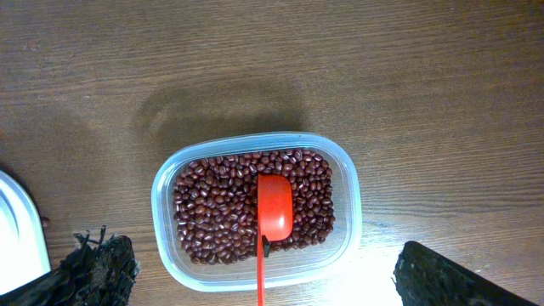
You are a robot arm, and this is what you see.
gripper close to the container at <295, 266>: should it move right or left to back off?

left

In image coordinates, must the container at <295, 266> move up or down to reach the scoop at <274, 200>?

up

